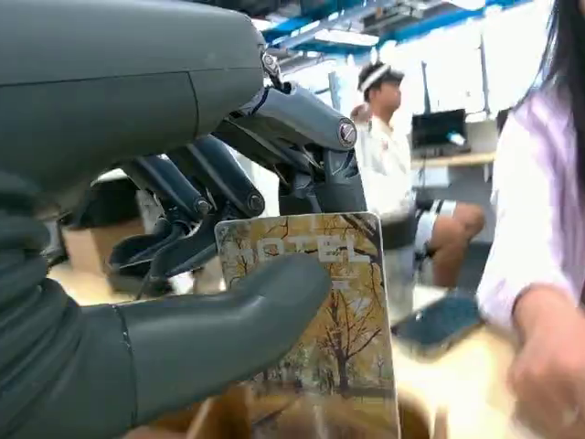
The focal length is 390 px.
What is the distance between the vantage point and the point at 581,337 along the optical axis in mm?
271

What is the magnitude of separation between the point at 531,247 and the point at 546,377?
22.3 centimetres

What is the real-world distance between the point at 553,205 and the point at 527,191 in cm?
3.7

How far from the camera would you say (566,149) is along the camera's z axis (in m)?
0.530

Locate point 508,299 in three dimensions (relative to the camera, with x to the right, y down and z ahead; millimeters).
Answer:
(220, 82, 380)

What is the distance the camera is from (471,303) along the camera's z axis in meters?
0.460

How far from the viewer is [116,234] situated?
1022mm

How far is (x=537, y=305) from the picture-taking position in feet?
1.083

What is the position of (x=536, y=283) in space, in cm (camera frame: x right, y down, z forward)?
(23.7, 6.2, 36.0)

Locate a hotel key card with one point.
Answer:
(323, 321)

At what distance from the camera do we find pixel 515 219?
0.492 metres

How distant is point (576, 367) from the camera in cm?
24.7

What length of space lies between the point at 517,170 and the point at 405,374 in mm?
355

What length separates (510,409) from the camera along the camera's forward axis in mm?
294
